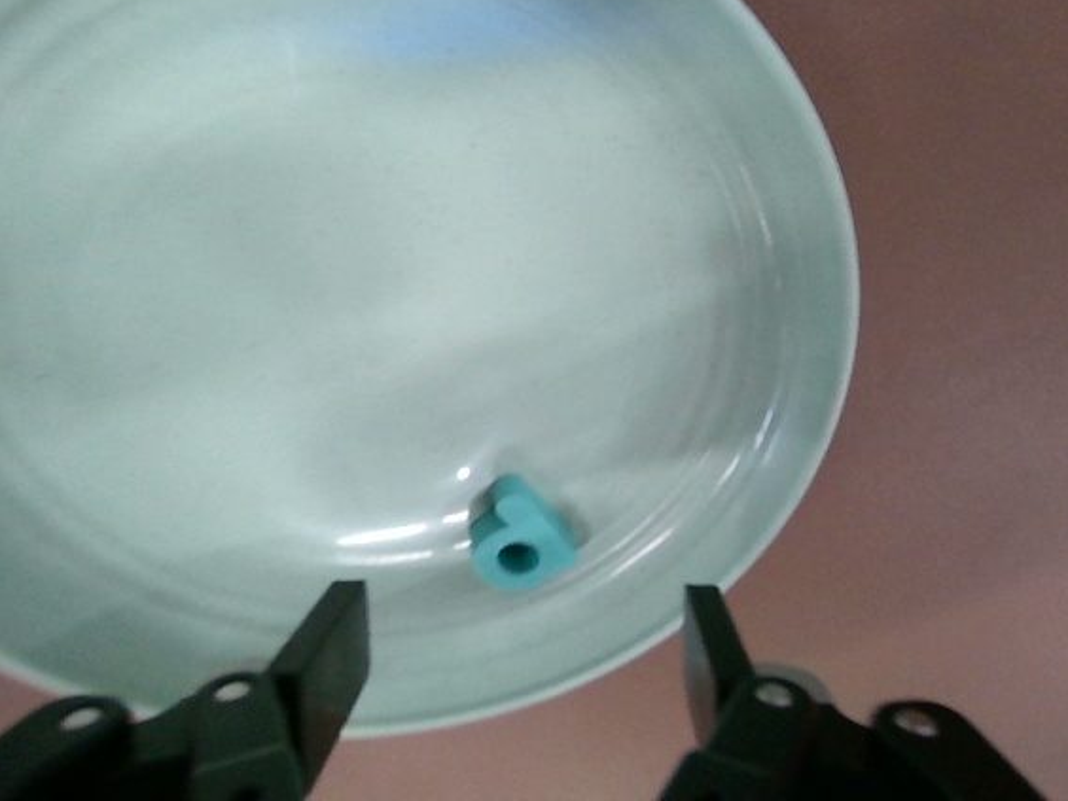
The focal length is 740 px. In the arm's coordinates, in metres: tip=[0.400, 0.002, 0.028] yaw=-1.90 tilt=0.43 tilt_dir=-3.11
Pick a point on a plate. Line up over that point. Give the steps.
Plate: at (381, 203)
Going straight down, the gripper lands at: (518, 539)
Offset right in the picture ≈ -0.022 m
Offset up in the picture ≈ 0.088 m
Picture right, in the arm's axes = (cos(yaw), sin(yaw)) = (cos(-1.90), sin(-1.90)) = (-0.323, -0.946)
Picture up, in the arm's axes = (-sin(yaw), cos(yaw)) = (0.946, -0.323)
Move = offset right × picture right + offset up × picture up = -0.022 × (-0.323, -0.946) + 0.088 × (0.946, -0.323) = (0.090, -0.008) m
Target = tip + move = (0.400, 0.002) + (0.090, -0.008) = (0.490, -0.006) m
Distance to move = √(0.090² + (-0.008)²) = 0.090 m
Lined up before moving (within 0.02 m)? 0.090 ≥ 0.02, so no
